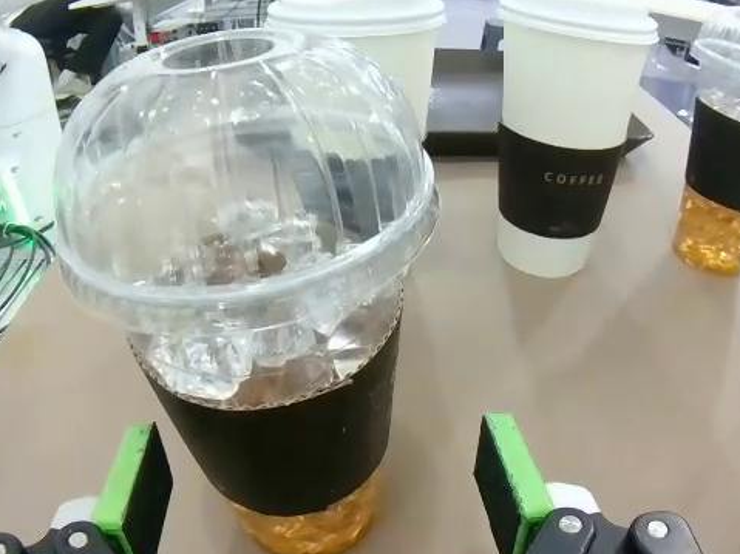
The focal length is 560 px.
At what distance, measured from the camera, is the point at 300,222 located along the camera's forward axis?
0.346ft

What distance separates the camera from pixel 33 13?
2.188 metres

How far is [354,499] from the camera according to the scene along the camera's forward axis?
0.571 ft

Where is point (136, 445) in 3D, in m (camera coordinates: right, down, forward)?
(-0.052, 0.038, 0.114)

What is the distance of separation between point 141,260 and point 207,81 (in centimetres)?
3.6

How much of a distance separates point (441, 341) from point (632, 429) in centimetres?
11.0

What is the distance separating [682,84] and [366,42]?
4430 millimetres

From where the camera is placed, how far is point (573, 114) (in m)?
0.266

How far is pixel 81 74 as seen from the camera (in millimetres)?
2651

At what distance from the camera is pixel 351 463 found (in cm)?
15.3

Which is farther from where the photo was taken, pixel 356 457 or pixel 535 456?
pixel 535 456

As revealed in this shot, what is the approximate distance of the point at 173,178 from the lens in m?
0.099

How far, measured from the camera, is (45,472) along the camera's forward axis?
8.75 inches

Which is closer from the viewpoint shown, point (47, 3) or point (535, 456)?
point (535, 456)

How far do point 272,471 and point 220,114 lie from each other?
0.091 meters

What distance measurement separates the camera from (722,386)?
0.257 meters

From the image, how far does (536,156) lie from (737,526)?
21.5 centimetres

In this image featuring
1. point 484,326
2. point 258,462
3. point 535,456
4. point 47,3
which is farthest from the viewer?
point 47,3

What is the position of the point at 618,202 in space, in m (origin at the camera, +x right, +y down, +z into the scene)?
(0.199, -0.058, 0.416)

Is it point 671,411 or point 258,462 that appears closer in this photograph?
point 258,462

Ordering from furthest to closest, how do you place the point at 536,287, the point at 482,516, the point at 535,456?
the point at 536,287
the point at 535,456
the point at 482,516

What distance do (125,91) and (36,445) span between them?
0.214 m

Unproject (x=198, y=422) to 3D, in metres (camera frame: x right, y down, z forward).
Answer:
(-0.041, 0.035, 0.127)
